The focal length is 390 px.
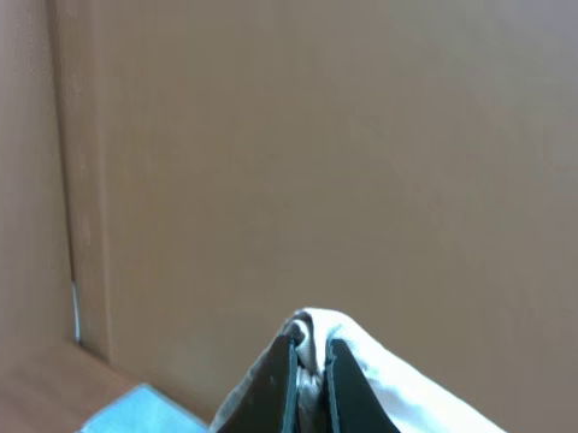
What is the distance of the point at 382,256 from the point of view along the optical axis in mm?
444

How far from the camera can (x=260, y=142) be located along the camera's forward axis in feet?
1.491

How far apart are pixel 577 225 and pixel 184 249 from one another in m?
0.475

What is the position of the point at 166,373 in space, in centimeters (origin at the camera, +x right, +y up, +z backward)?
(-21.4, -27.6, -69.9)

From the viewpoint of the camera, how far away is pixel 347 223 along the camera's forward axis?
446 millimetres

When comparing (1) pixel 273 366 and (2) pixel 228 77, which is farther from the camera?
(2) pixel 228 77

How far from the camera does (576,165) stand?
0.330 m

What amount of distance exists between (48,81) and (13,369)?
19.78 inches

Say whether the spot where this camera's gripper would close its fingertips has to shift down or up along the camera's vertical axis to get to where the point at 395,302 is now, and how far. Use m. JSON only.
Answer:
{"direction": "down", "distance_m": 0.069}

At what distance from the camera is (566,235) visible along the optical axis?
354 mm

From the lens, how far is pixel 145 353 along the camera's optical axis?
0.702 m

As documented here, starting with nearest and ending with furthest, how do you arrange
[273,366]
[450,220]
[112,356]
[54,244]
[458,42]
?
1. [273,366]
2. [458,42]
3. [450,220]
4. [54,244]
5. [112,356]

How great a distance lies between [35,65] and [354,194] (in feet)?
1.494

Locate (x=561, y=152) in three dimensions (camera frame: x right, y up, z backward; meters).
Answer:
(0.243, 0.057, -0.331)

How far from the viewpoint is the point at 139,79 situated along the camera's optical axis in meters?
0.497

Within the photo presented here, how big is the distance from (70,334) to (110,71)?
1.782ft

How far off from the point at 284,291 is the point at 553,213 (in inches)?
12.71

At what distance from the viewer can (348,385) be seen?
0.068 meters

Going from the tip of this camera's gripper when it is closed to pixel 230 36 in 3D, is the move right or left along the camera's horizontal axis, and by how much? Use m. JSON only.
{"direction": "left", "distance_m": 0.067}

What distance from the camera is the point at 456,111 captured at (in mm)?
355

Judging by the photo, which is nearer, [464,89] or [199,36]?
[464,89]

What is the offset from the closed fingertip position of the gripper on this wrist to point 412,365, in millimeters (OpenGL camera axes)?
(151, -154, -388)

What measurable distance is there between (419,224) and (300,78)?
198 millimetres

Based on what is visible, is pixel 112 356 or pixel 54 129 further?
pixel 112 356

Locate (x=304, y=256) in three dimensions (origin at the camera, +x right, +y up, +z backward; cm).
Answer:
(2.0, -5.0, -48.9)

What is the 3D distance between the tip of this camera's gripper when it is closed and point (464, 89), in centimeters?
33.1

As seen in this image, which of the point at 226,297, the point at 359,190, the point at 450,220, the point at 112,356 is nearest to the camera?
the point at 450,220
